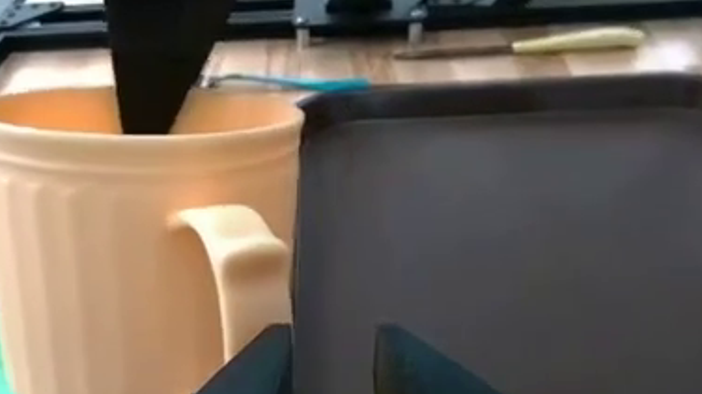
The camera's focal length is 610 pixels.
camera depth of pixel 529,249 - 14.8 inches
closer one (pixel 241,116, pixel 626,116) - pixel 241,116
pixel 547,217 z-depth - 15.7 inches
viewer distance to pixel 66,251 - 4.7 inches
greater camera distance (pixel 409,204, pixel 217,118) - pixel 409,204
